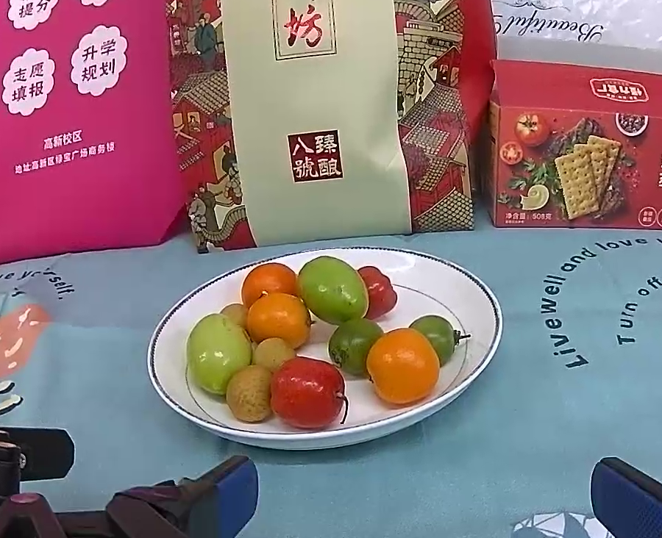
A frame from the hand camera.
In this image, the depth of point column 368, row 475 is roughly 22.6 cm.
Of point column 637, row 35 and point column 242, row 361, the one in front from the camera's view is point column 242, row 361.
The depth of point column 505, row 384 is 28.0 cm.
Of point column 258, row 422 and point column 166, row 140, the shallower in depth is point column 258, row 422.
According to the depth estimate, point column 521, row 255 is 42.0 cm from the camera.
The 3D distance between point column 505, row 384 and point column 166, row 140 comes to 37.1 cm.
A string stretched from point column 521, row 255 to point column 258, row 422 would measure 25.8 cm.
